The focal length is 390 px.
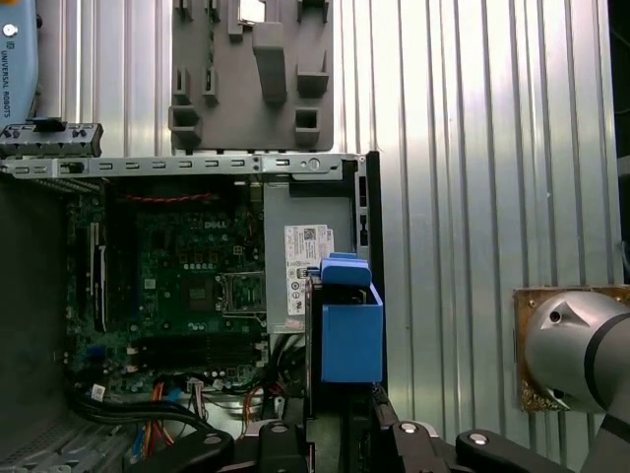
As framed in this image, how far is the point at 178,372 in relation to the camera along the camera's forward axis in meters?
0.46

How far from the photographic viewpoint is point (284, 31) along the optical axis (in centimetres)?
50.1

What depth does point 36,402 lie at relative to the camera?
0.41 meters

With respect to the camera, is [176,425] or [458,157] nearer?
[176,425]

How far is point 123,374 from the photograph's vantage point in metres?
0.46

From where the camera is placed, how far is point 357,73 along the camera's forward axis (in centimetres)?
51.2

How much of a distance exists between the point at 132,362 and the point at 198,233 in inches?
6.69

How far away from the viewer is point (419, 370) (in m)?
0.50

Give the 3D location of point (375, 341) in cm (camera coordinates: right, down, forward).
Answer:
(1.9, 3.2, 12.5)

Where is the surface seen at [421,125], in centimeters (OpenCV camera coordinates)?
(14.0, -15.2, 51.1)

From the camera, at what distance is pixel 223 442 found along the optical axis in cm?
10.2

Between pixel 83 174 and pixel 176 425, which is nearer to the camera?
pixel 83 174

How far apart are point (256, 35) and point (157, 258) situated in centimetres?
27.6

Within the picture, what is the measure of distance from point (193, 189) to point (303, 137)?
18.3 cm

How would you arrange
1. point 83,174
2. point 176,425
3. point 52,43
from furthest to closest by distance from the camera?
point 52,43
point 176,425
point 83,174

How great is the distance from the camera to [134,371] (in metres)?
0.45

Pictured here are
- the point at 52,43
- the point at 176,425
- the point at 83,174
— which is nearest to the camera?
the point at 83,174

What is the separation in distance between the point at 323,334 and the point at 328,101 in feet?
1.42

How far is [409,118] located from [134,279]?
401mm

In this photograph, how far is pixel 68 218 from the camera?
46.6 centimetres

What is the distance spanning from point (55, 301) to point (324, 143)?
0.37 m

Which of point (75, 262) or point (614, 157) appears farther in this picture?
point (614, 157)

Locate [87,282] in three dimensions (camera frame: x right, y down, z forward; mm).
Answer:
(-272, 49, 460)
